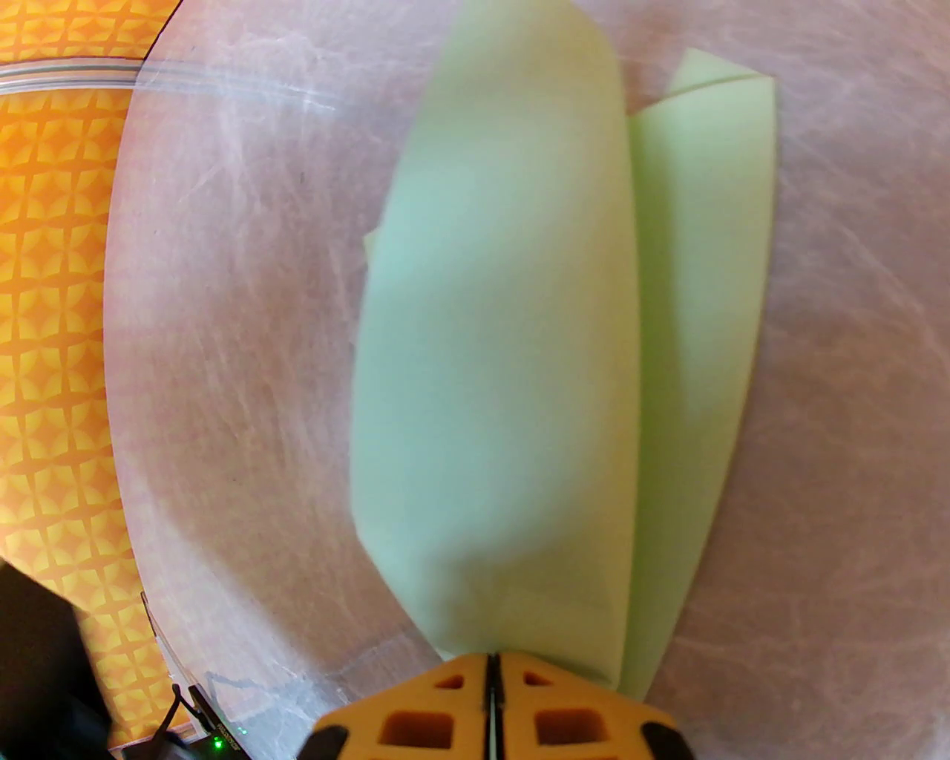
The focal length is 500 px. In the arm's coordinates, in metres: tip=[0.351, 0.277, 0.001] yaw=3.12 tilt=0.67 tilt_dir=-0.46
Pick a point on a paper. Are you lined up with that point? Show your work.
Paper: pixel (505, 334)
Spot straight below the gripper: (522, 634)
Offset right in the picture: about -0.002 m
Offset up in the picture: about 0.062 m
Picture right, in the arm's axes = (cos(yaw), sin(yaw)) = (cos(3.12), sin(3.12)) = (-1.000, 0.022)
Picture up, in the arm's axes = (-sin(yaw), cos(yaw)) = (-0.022, -1.000)
Move = offset right * picture right + offset up * picture up = -0.002 * (-1.000, 0.022) + 0.062 * (-0.022, -1.000) = (0.001, -0.062) m
Goal = tip + move = (0.351, 0.277) + (0.001, -0.062) = (0.352, 0.215) m
Distance to move = sqrt(0.001^2 + (-0.062)^2) = 0.062 m
Lined up (within 0.02 m)? 0.062 >= 0.02, so no
